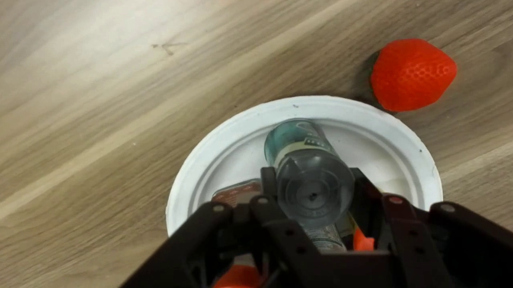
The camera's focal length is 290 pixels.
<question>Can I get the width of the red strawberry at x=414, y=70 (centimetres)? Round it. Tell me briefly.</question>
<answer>Measured across, the red strawberry at x=414, y=70 comes to 4 centimetres.</answer>
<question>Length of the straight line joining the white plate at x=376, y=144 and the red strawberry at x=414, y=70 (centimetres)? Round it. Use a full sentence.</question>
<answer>Taking depth into account, the white plate at x=376, y=144 and the red strawberry at x=414, y=70 are 6 centimetres apart.</answer>
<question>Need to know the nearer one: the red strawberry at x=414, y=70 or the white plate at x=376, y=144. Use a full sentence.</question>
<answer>In the comparison between the red strawberry at x=414, y=70 and the white plate at x=376, y=144, the closer to the camera is the red strawberry.</answer>
